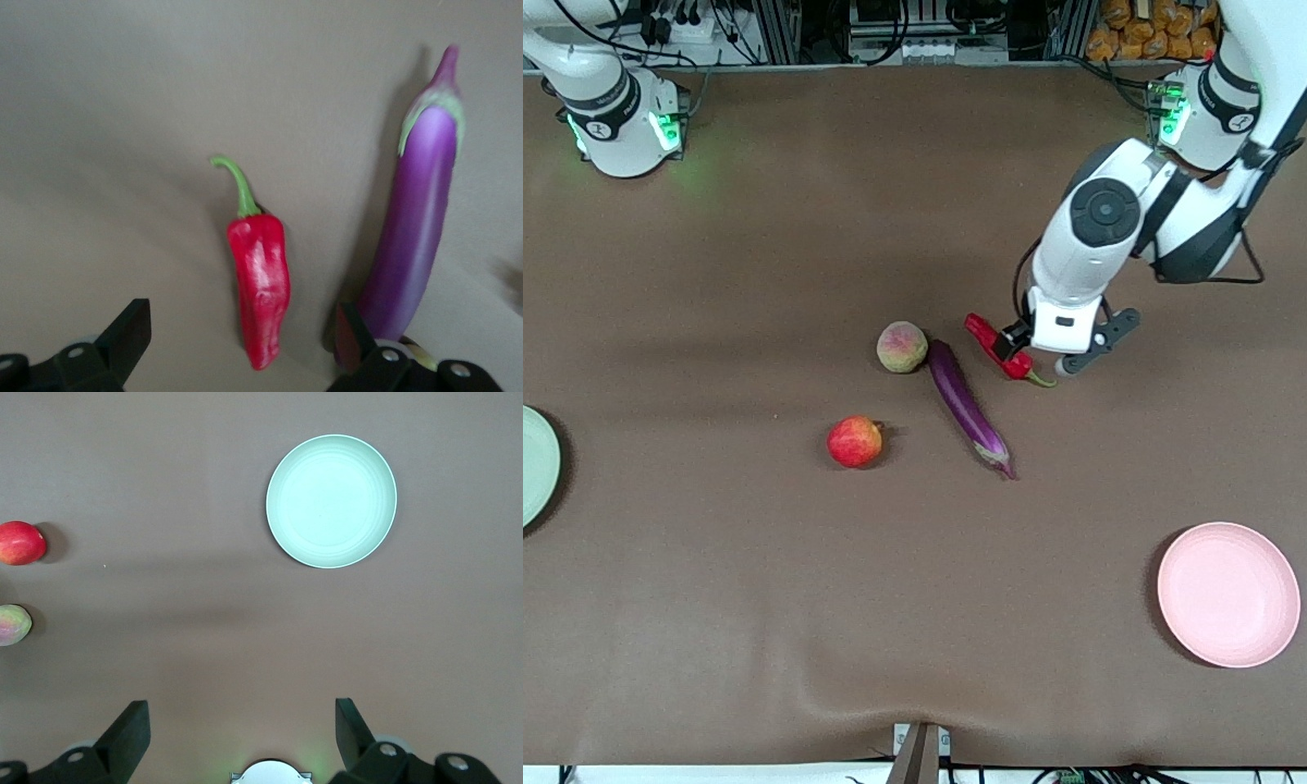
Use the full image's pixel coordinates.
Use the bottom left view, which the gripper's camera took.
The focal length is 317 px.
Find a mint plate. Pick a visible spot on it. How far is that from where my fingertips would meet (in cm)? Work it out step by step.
Where the fingertips would meet: at (242, 704), depth ≈ 16.4 cm
Mint plate: at (332, 502), depth ≈ 55.4 cm
Forward = object depth − fingertip depth = 55.4 − 16.4 = 39.0 cm
Right of the fingertips ≈ 13.1 cm
Down from the fingertips ≈ -21.3 cm
Total distance = √(forward² + right² + down²) = √(39.0² + 13.1² + (-21.3)²) = 46.3 cm
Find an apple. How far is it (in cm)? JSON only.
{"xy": [18, 543], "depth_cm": 53.1}
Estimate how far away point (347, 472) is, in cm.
54.1
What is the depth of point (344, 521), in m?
0.560
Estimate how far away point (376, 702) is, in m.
0.653
